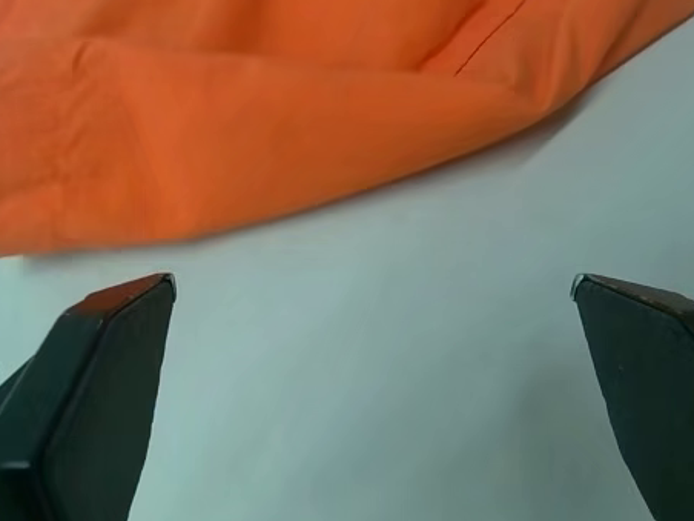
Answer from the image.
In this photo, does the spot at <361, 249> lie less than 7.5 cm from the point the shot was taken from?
no
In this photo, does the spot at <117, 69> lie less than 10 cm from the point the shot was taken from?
no
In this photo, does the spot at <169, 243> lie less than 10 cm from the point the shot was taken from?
no
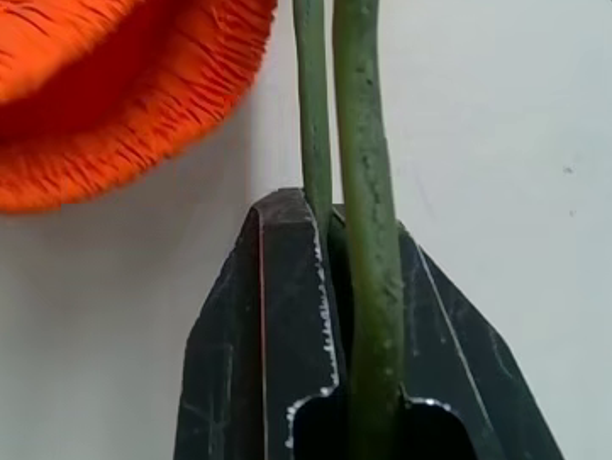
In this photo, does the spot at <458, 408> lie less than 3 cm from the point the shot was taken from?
no
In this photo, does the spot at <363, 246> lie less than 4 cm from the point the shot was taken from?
no
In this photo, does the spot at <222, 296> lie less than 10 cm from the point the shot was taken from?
yes
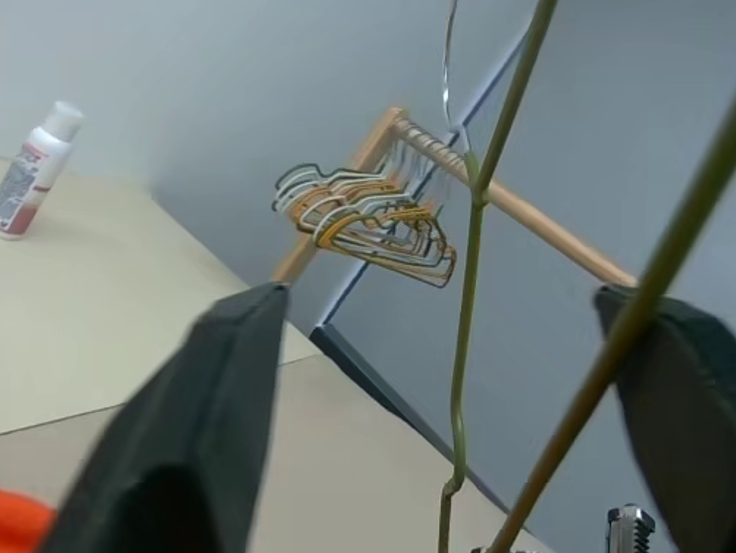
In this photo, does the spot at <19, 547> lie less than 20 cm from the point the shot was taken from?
no
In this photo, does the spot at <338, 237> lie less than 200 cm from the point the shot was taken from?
yes
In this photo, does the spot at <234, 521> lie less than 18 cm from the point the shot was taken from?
yes
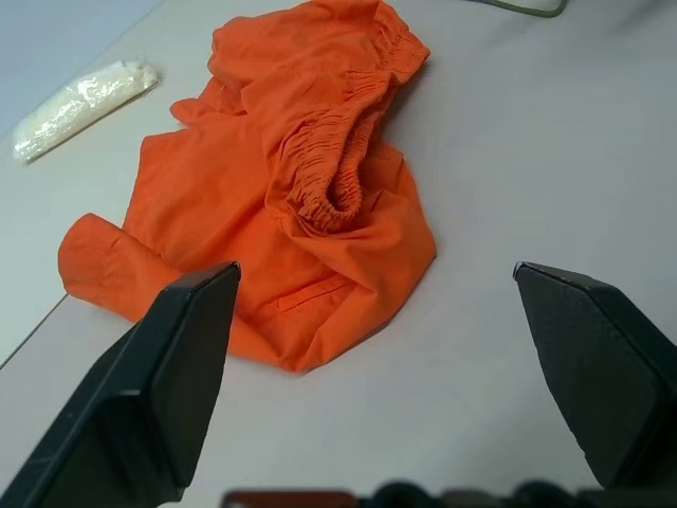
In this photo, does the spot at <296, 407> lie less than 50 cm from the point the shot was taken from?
yes
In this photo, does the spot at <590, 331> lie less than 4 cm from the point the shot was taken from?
no
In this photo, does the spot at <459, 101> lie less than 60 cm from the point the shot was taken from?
yes
